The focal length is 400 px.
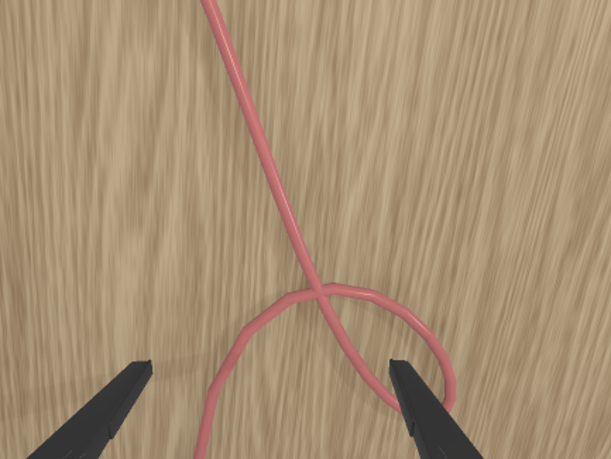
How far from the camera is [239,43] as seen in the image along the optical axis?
128 millimetres

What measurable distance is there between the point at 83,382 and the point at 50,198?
7.2cm

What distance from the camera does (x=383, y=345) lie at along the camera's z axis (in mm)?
157

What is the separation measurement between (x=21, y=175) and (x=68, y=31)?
0.049 metres

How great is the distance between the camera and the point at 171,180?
0.138 meters

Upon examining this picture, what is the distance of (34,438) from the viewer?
164mm

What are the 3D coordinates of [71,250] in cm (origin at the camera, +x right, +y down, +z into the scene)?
(-8.2, 0.7, 14.4)

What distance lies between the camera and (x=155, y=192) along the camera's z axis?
5.49 inches

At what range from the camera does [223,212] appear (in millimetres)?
142

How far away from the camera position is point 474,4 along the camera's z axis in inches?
4.97

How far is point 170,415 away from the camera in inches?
6.41

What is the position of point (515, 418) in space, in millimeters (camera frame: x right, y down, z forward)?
(89, 80, 168)

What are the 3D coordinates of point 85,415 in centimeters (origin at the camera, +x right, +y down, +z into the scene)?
(-5.4, 4.6, 10.0)

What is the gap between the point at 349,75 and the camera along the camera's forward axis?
0.131m

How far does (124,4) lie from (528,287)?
0.169 metres

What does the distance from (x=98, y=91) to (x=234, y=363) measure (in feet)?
0.343
